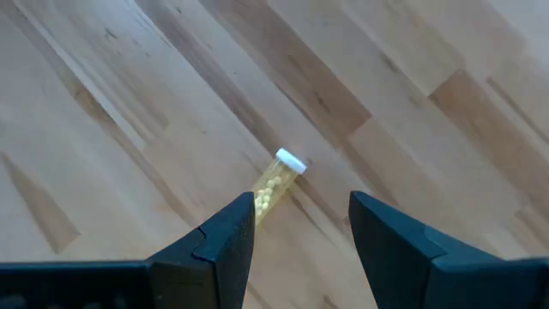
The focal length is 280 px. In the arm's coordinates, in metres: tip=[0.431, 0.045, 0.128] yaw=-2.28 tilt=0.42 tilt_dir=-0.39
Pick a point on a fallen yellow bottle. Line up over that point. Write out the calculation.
Fallen yellow bottle: at (273, 188)
Where the gripper would land: (313, 182)
Error right in the image ~ -0.034 m
Error up in the image ~ -0.006 m
Image right, in the arm's axes = (cos(yaw), sin(yaw)) = (cos(-2.28), sin(-2.28)) = (-0.651, -0.759)
Image up, in the arm's axes = (-sin(yaw), cos(yaw)) = (0.759, -0.651)
Move = error right * image right + error up * image up = -0.034 * (-0.651, -0.759) + (-0.006) * (0.759, -0.651) = (0.018, 0.030) m
New position = tip + move = (0.431, 0.045) + (0.018, 0.030) = (0.449, 0.075) m
Length of the move = sqrt(0.018**2 + 0.030**2) = 0.035 m
Lined up before moving (within 0.02 m)? 0.035 >= 0.02, so no
